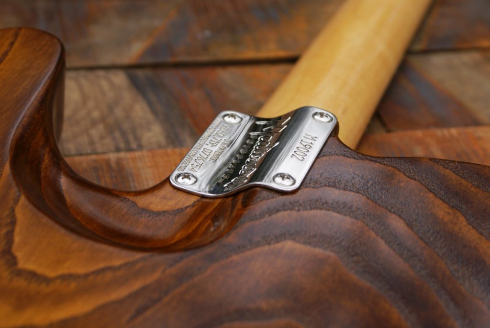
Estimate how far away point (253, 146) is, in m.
0.397
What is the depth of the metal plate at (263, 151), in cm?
40.3
